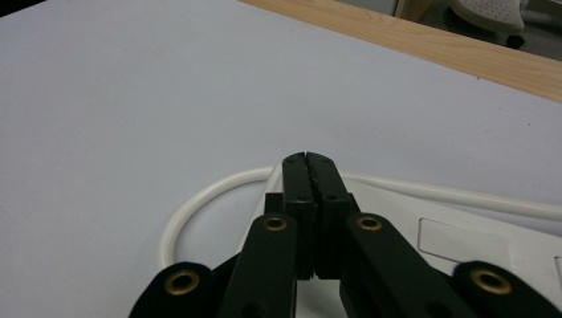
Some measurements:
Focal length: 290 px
Query: Which lies at the greater depth: the surface at <100, 101> or the strip at <464, 244>?
Result: surface at <100, 101>
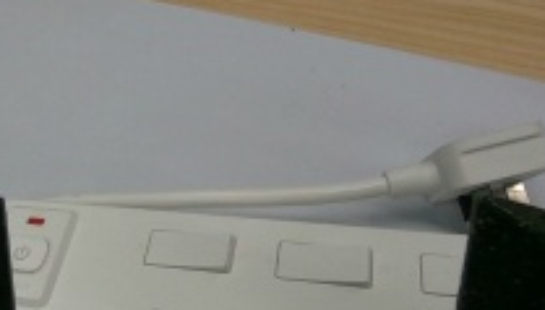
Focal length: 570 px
Query: Which lies at the greater depth: the surface at <168, 204> or the surface at <204, 300>?
Result: surface at <168, 204>
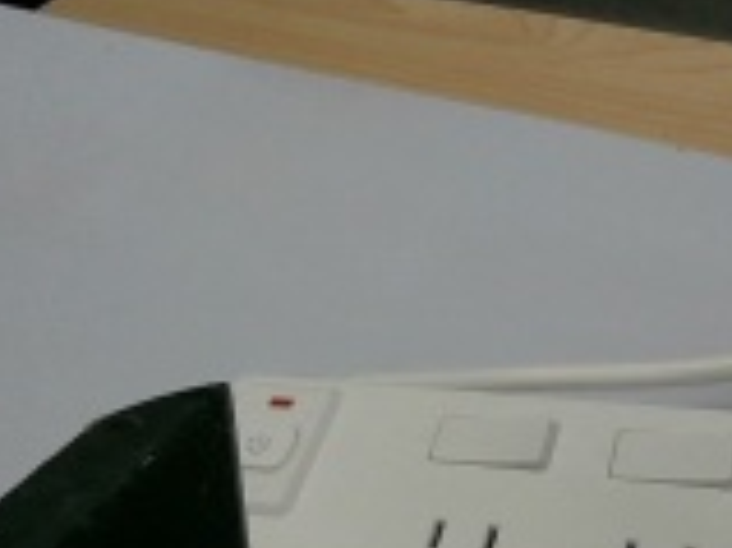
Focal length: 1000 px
Query: Which lies at the greater depth: the surface at <665, 274> or the surface at <278, 186>?
Result: surface at <278, 186>
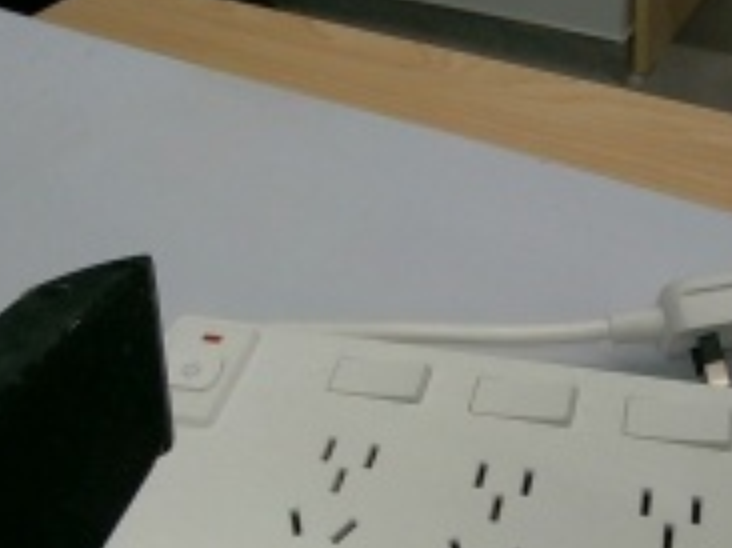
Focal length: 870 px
Query: Which lies at the greater depth: the surface at <246, 514> or the surface at <86, 250>?
Result: surface at <86, 250>
